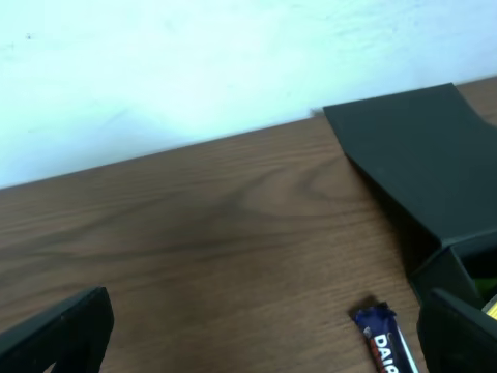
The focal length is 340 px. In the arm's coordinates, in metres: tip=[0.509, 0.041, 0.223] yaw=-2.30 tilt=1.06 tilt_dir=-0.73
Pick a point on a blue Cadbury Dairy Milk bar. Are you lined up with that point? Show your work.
Blue Cadbury Dairy Milk bar: pixel (376, 317)
Where the gripper would land if lowered straight down: below the image
Gap right in the image ≈ 0.102 m
Gap up in the image ≈ 0.047 m
Image right, in the arm's axes = (cos(yaw), sin(yaw)) = (cos(-2.30), sin(-2.30)) = (-0.666, -0.746)
Image up, in the arm's axes = (-sin(yaw), cos(yaw)) = (0.746, -0.666)
Move = gap right × image right + gap up × image up = 0.102 × (-0.666, -0.746) + 0.047 × (0.746, -0.666) = (-0.033, -0.107) m
Target = tip + move = (0.509, 0.041) + (-0.033, -0.107) = (0.476, -0.066) m
Distance to move = √((-0.033)² + (-0.107)²) = 0.112 m
Lined up (within 0.02 m)? 0.112 ≥ 0.02, so no
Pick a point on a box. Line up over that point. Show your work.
Box: pixel (484, 196)
Where the gripper would land if lowered straight down: below the image
Gap right in the image ≈ 0.209 m
Gap up in the image ≈ 0.145 m
Image right, in the arm's axes = (cos(yaw), sin(yaw)) = (cos(-2.30), sin(-2.30)) = (-0.666, -0.746)
Image up, in the arm's axes = (-sin(yaw), cos(yaw)) = (0.746, -0.666)
Move = gap right × image right + gap up × image up = 0.209 × (-0.666, -0.746) + 0.145 × (0.746, -0.666) = (-0.031, -0.252) m
Target = tip + move = (0.509, 0.041) + (-0.031, -0.252) = (0.478, -0.211) m
Distance to move = √((-0.031)² + (-0.252)²) = 0.254 m
Lined up before the move (within 0.02 m)? 0.254 ≥ 0.02, so no
